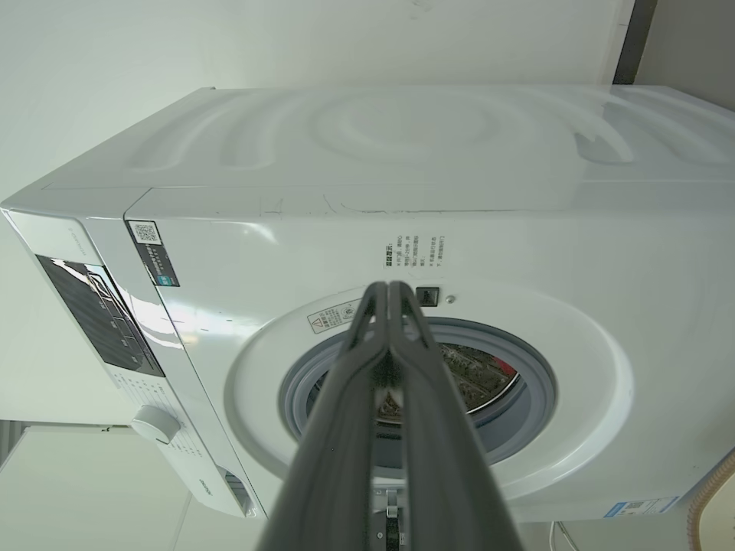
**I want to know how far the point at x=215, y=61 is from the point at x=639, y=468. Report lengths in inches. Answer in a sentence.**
Going straight from the point at x=215, y=61 to the point at x=639, y=468 covers 42.7 inches.

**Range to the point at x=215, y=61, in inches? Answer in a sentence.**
Measured from the camera, the point at x=215, y=61 is 31.9 inches away.

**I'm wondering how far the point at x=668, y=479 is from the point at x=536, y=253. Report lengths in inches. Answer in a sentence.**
A string stretched from the point at x=536, y=253 to the point at x=668, y=479 would measure 21.0 inches.

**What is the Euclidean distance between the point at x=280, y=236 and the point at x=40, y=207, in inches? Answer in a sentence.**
The real-world distance between the point at x=280, y=236 and the point at x=40, y=207 is approximately 8.0 inches.

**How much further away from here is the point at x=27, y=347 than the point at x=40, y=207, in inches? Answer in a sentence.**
The depth of the point at x=27, y=347 minus the depth of the point at x=40, y=207 comes out to 41.5 inches.

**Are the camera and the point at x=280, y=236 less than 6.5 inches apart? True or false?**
False.

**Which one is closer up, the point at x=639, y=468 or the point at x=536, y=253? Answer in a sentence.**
Comparing the point at x=639, y=468 with the point at x=536, y=253, the nearer to the camera is the point at x=536, y=253.

